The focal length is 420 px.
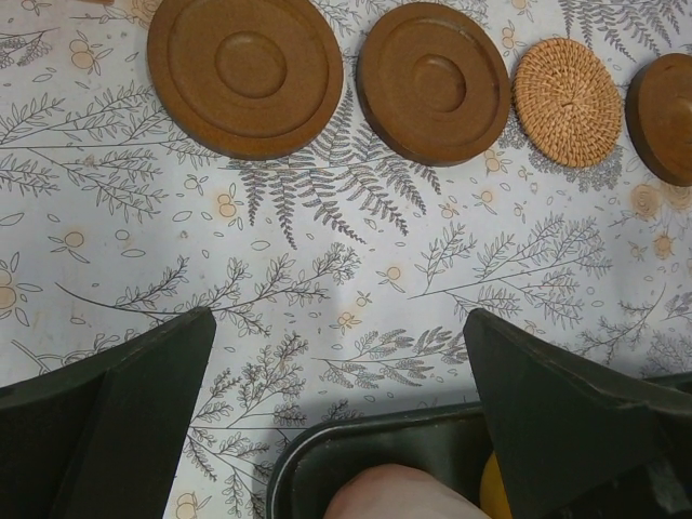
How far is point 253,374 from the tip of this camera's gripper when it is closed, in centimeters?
10.5

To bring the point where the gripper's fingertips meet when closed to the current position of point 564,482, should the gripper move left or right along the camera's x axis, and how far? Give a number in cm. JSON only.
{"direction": "right", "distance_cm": 4.8}

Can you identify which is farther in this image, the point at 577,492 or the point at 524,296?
the point at 524,296

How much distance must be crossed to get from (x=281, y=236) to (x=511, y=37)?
0.229 metres

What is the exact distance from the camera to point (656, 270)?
1.071 feet

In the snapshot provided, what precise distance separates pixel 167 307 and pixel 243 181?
8.2 cm

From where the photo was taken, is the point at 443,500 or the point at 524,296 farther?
the point at 524,296

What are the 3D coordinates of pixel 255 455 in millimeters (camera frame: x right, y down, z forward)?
(-51, 104, 229)

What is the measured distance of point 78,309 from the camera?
0.691 ft

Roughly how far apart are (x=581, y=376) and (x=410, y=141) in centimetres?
20.4

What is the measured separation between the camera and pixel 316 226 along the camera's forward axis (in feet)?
0.823

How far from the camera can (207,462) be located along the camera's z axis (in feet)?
0.726

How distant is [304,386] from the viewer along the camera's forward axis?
0.240 meters

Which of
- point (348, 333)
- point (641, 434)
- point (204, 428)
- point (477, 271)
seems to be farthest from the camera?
point (477, 271)

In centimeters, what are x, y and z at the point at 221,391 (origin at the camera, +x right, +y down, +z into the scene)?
(-6.9, 6.8, 22.7)

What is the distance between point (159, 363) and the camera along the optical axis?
107 mm

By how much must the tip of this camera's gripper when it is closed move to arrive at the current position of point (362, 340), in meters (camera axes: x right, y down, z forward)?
(0.012, 0.026, 0.103)

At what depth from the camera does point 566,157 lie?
30.5 cm

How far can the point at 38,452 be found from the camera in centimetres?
6.6

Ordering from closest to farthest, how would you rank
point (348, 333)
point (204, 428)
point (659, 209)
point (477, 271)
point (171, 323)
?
point (171, 323) < point (204, 428) < point (348, 333) < point (477, 271) < point (659, 209)

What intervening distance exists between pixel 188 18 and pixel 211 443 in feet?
0.763

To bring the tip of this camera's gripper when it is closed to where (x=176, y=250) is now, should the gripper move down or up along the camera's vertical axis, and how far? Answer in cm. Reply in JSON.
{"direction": "up", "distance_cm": 2.7}

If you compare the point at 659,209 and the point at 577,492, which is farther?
the point at 659,209

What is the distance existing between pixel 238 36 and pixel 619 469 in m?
0.262

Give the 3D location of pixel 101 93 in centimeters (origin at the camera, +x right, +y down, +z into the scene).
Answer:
(-13.3, -9.2, 22.3)

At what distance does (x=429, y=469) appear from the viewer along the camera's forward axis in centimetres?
25.5

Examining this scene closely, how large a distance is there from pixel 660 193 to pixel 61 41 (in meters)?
0.424
